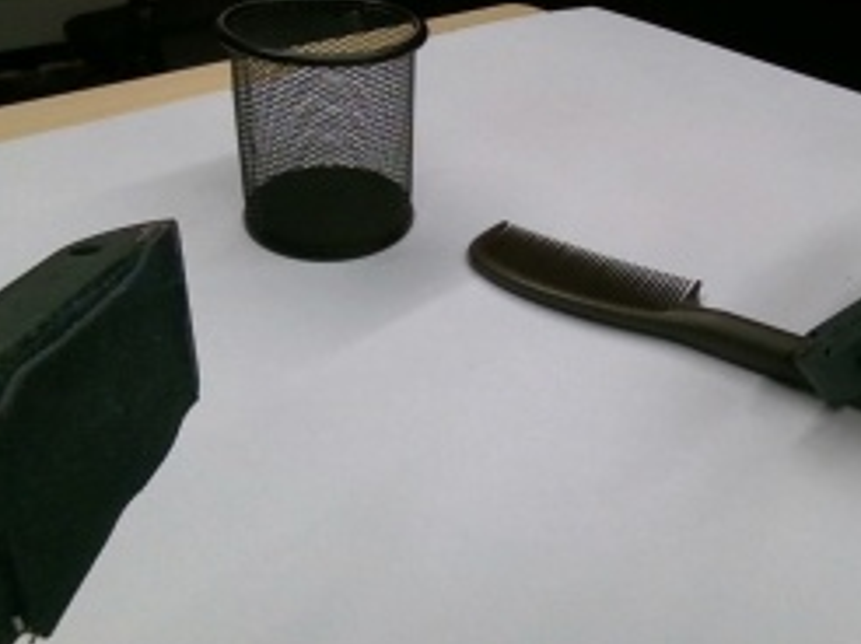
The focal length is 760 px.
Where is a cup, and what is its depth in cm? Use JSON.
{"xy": [295, 64], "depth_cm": 29.6}
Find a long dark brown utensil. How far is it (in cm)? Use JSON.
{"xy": [554, 274], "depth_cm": 34.7}
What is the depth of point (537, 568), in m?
0.229
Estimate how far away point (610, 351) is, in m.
0.317
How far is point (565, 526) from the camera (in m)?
0.243
